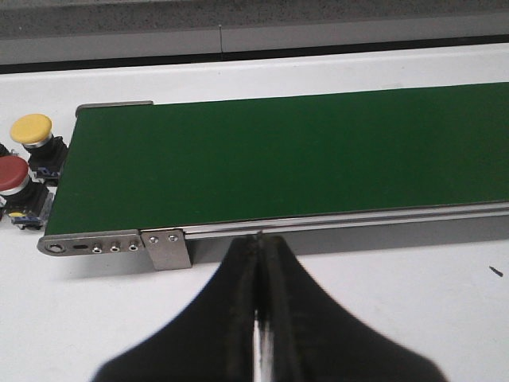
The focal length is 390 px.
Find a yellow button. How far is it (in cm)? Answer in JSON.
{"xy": [30, 129], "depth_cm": 37.6}
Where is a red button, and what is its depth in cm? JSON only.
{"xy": [13, 166], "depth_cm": 34.6}
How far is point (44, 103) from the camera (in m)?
0.506
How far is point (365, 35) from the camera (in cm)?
55.3
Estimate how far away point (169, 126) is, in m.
0.388
